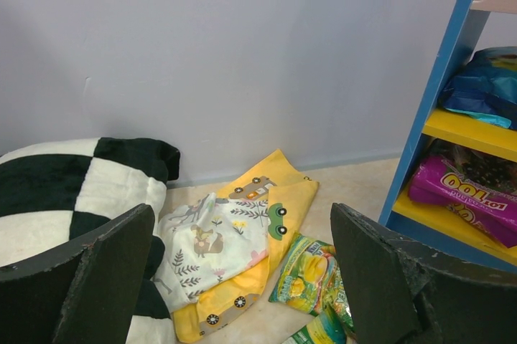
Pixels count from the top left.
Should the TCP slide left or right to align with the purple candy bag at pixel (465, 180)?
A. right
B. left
A
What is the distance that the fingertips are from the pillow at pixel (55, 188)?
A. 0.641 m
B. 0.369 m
B
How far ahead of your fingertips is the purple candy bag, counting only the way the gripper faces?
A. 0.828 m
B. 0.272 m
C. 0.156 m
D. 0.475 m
C
